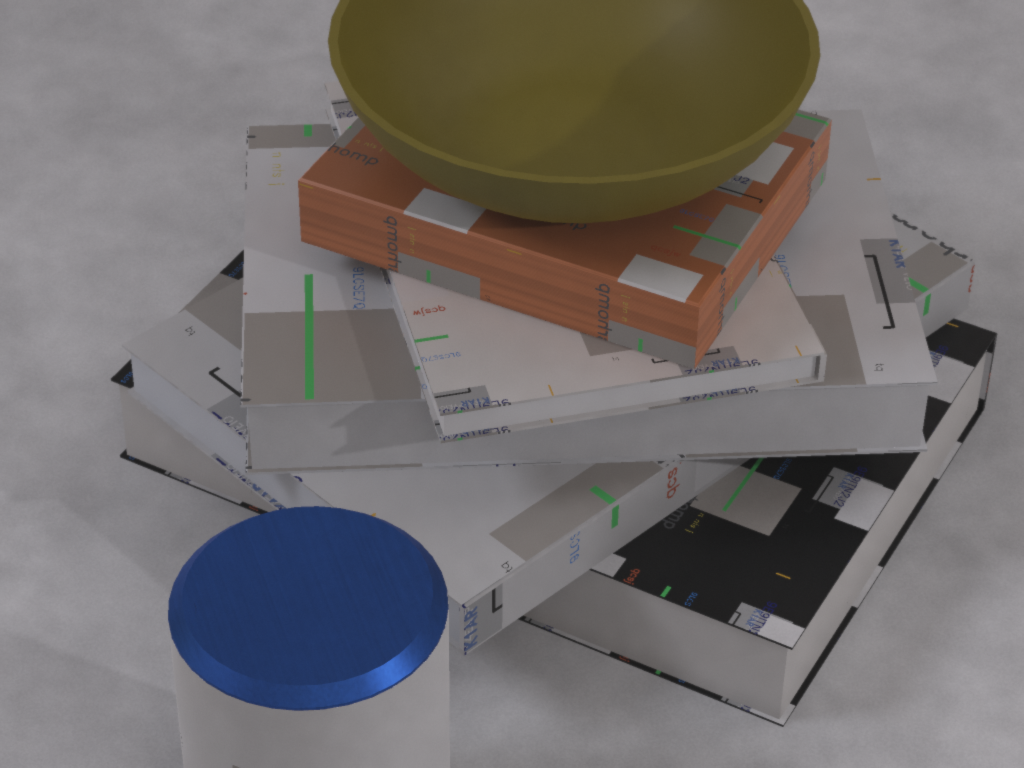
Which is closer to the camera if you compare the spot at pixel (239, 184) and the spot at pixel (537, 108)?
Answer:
the spot at pixel (537, 108)
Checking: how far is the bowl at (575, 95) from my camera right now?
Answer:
about 0.840 meters
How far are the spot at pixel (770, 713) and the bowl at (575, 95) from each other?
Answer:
about 0.204 meters
